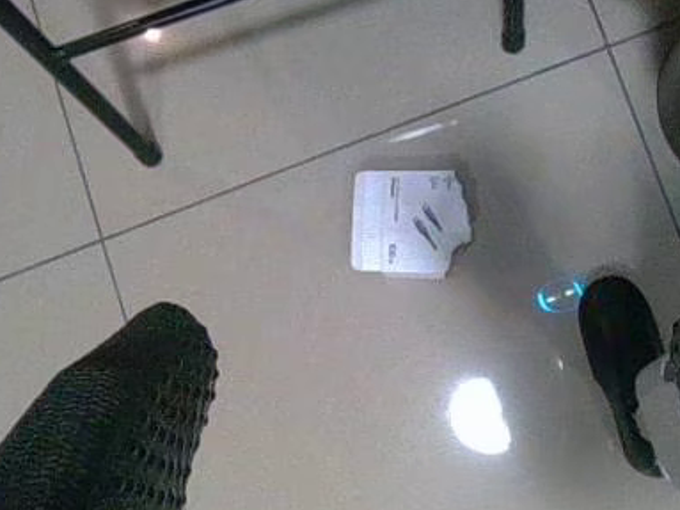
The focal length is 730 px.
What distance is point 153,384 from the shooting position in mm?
78

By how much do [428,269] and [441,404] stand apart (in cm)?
13.0

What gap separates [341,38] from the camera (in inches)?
28.70

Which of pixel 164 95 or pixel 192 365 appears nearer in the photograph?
pixel 192 365

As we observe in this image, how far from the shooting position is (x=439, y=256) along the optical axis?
2.246ft

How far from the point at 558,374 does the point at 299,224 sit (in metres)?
0.290

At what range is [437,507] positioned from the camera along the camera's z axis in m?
0.678

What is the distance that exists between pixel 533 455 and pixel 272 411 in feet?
0.848

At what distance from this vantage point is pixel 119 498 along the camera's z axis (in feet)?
0.221

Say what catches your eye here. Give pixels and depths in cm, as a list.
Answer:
- small white carton (407,223): 68.4 cm

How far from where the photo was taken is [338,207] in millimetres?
721

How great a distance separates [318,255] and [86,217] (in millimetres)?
255

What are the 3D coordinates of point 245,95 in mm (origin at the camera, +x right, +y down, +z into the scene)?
(-95, -162, 747)

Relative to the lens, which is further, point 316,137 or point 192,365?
point 316,137

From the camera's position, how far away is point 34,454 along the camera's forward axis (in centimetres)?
6.5

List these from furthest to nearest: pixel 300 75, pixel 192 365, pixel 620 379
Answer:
pixel 300 75
pixel 620 379
pixel 192 365

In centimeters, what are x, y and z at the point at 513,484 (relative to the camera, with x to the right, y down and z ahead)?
(16.4, 21.6, 66.3)

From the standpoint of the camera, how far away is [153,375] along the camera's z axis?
3.09 inches
